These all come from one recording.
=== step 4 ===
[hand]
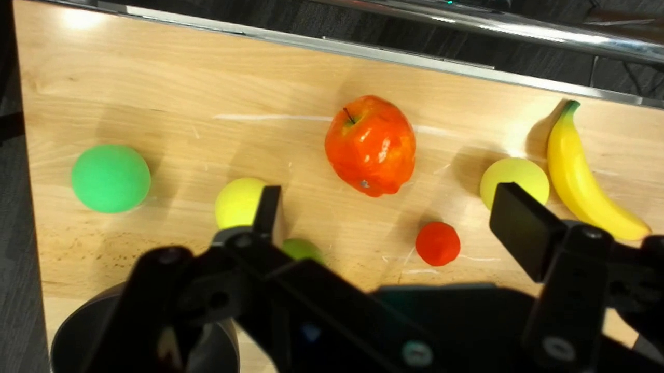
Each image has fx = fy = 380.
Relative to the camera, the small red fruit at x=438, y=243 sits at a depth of 14.8 in.
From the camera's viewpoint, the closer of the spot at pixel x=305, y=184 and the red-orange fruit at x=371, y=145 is the red-orange fruit at x=371, y=145.
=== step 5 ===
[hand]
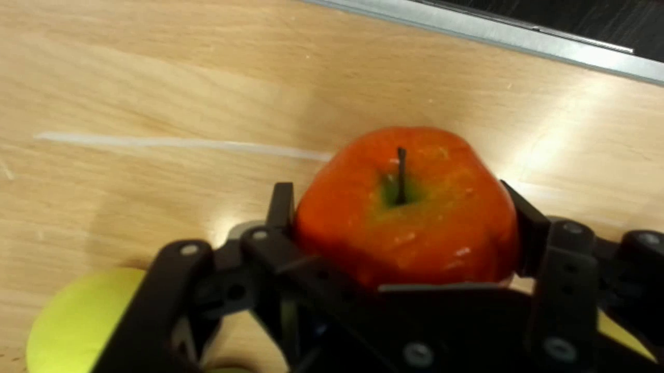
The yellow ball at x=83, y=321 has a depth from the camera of 5.7 in.
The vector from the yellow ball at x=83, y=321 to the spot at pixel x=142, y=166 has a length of 2.6 in.
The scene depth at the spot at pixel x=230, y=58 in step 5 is 5.9 in.
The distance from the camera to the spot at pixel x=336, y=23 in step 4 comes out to 40.9 in.
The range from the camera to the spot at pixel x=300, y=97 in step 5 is 6.2 in.
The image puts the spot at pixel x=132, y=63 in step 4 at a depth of 13.1 in.
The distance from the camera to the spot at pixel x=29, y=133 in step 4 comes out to 13.5 in.
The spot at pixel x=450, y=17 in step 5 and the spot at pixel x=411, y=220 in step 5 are 3.3 in apart.
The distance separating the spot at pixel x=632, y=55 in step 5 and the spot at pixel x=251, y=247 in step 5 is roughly 6.6 in.
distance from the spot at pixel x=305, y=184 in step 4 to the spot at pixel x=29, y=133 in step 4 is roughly 9.9 in
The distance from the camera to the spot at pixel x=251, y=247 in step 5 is 4.2 in.
